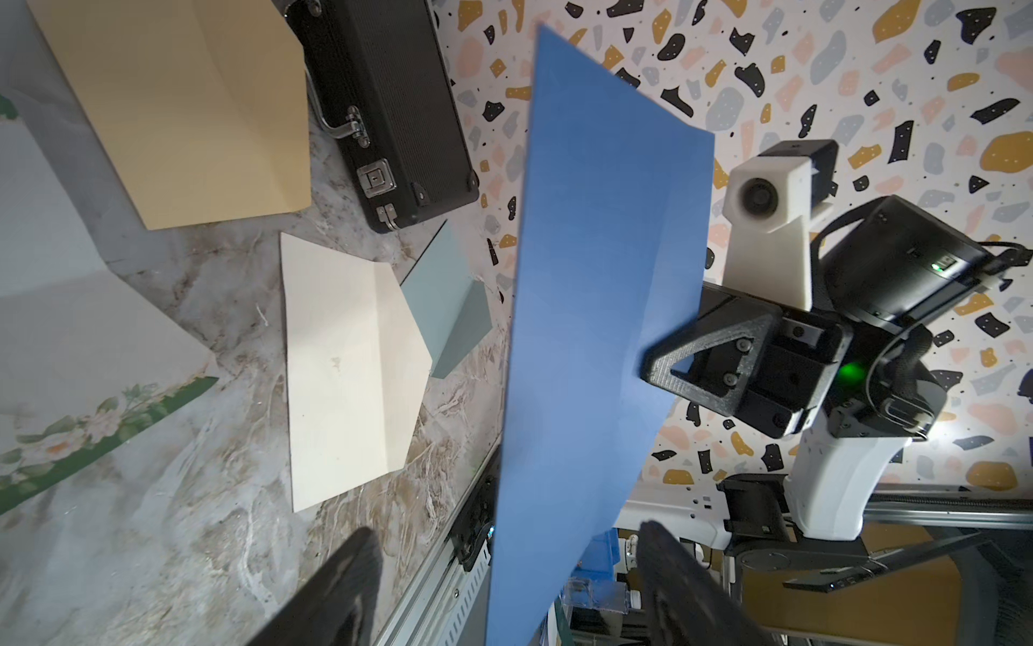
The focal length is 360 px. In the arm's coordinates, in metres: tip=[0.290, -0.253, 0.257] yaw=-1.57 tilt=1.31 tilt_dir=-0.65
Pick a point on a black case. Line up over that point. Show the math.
Black case: pixel (391, 111)
Spot straight below the gripper: (75, 526)
Gap right in the picture ~ 0.082 m
Gap up in the picture ~ 0.349 m
Picture right, in the arm's axes = (cos(yaw), sin(yaw)) = (cos(-1.57), sin(-1.57)) = (0.001, -1.000)
Picture up, in the arm's axes = (-sin(yaw), cos(yaw)) = (1.000, 0.001)
Move = gap right * picture right + gap up * picture up = 0.082 * (0.001, -1.000) + 0.349 * (1.000, 0.001) = (0.349, -0.082) m
Target = tip + move = (0.290, -0.253) + (0.349, -0.082) = (0.639, -0.335) m
Distance to move = sqrt(0.349**2 + (-0.082)**2) = 0.359 m
Lined up before moving (within 0.02 m)? 0.359 >= 0.02, so no
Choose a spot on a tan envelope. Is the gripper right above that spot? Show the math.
Tan envelope: pixel (184, 111)
Spot straight below the gripper: (75, 526)
Gap right in the picture ~ -0.032 m (measured in the arm's xy plane; from this camera angle, the point appears right of the landing spot)
Gap up in the picture ~ 0.242 m
Picture right, in the arm's axes = (cos(yaw), sin(yaw)) = (cos(-1.57), sin(-1.57)) = (0.001, -1.000)
Picture up, in the arm's axes = (-sin(yaw), cos(yaw)) = (1.000, 0.001)
Move = gap right * picture right + gap up * picture up = -0.032 * (0.001, -1.000) + 0.242 * (1.000, 0.001) = (0.242, 0.032) m
Target = tip + move = (0.290, -0.253) + (0.242, 0.032) = (0.532, -0.221) m
Distance to move = sqrt(0.242**2 + 0.032**2) = 0.244 m
Lined up (within 0.02 m)? 0.244 >= 0.02, so no
